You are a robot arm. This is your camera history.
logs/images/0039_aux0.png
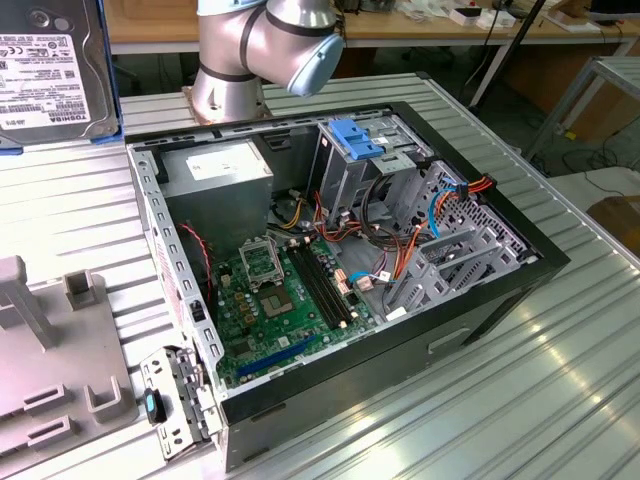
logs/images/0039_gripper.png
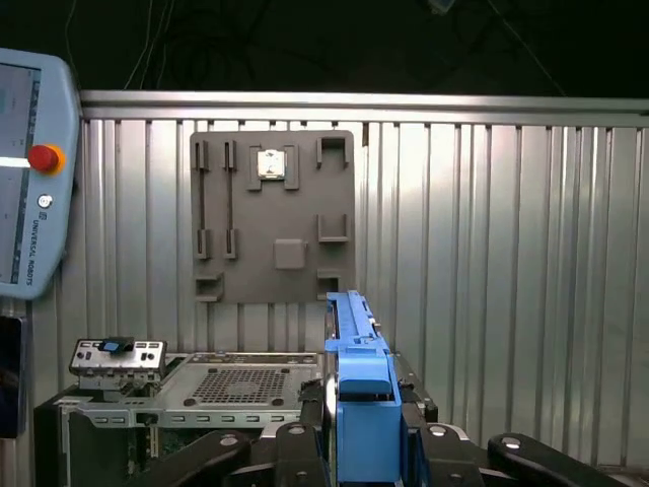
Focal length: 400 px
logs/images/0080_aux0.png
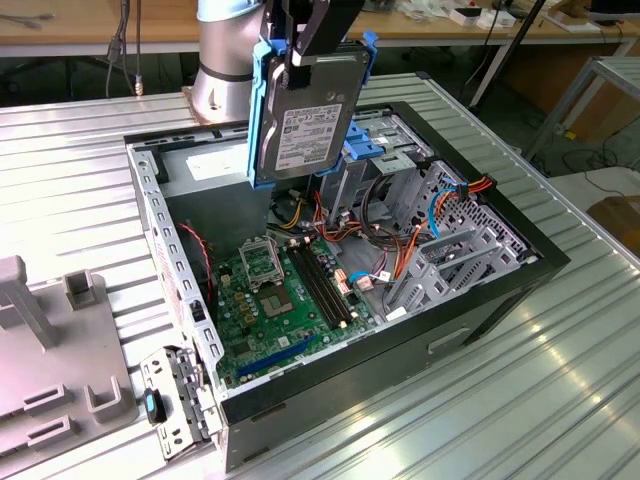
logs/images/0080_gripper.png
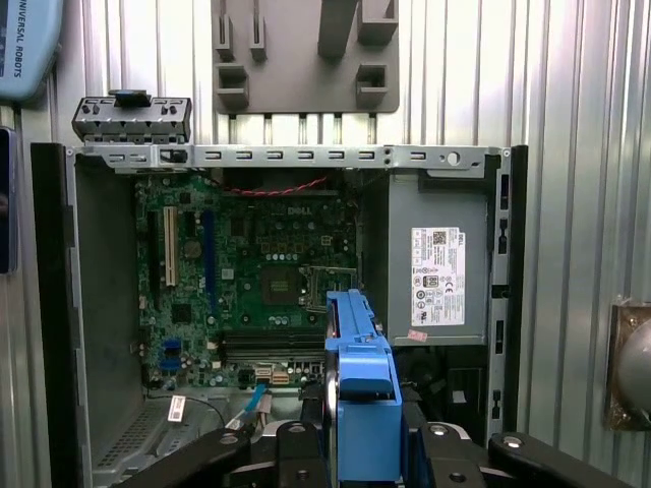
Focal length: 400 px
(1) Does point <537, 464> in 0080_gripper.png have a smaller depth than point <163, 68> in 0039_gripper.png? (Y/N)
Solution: Y
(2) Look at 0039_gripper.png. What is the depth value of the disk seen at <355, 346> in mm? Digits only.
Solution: 151
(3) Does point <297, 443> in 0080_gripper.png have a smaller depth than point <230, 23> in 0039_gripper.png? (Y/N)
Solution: Y
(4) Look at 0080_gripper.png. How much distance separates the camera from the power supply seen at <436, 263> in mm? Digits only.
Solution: 314
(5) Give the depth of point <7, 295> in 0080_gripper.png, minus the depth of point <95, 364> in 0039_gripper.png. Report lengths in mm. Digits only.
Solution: 68
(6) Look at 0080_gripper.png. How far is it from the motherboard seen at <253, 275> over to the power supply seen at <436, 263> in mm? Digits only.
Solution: 214
